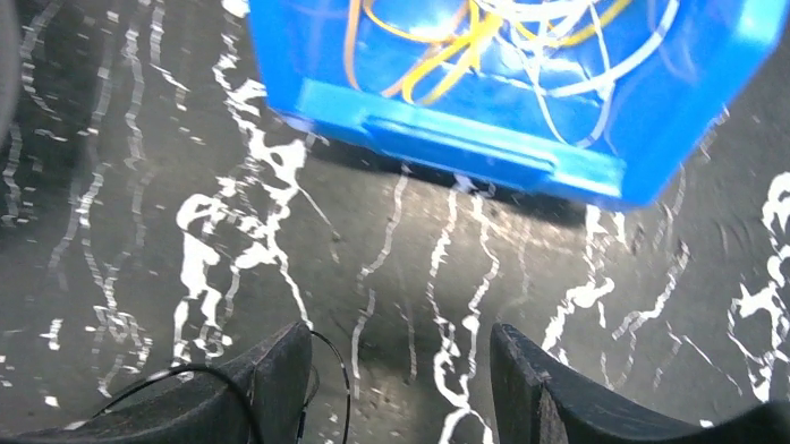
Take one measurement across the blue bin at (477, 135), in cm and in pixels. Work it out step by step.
Physical size ~ 15.7 cm
Edge pixels: (269, 104), (725, 104)
Size in the image = 725 - 269 = 456 px
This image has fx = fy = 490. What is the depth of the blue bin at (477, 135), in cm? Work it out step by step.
Distance = focal length * physical size / size in the image = 490 * 15.7 / 456 = 16.9 cm
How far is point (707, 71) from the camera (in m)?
0.138
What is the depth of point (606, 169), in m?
0.183
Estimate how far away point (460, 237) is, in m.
0.242
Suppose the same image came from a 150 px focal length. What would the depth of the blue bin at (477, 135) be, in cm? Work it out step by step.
Distance = focal length * physical size / size in the image = 150 * 15.7 / 456 = 5.2 cm
